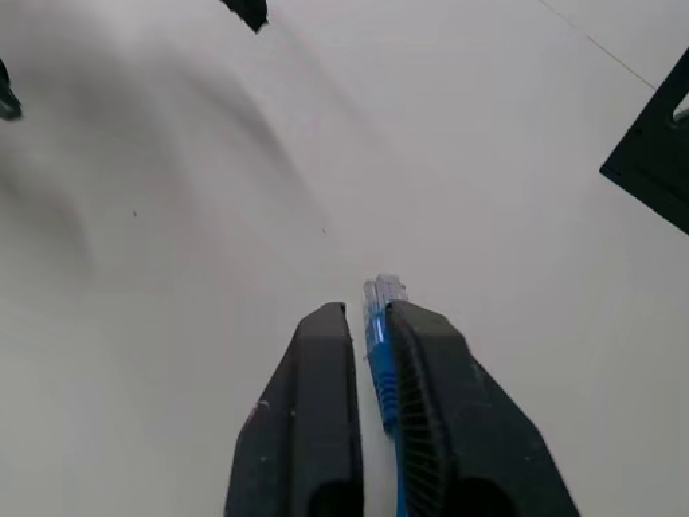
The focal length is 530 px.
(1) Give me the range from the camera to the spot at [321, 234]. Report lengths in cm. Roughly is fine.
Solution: 16
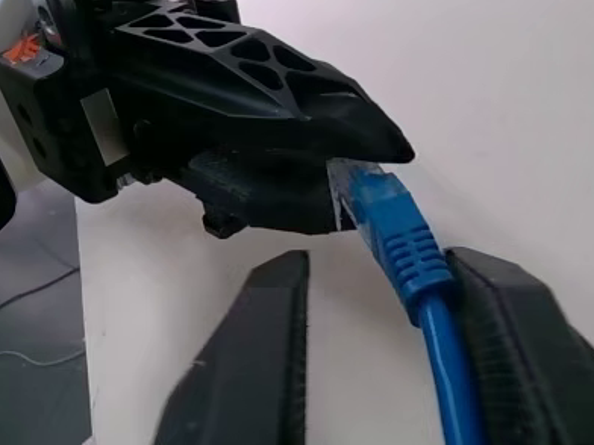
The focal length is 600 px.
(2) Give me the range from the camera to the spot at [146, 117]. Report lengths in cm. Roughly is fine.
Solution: 14
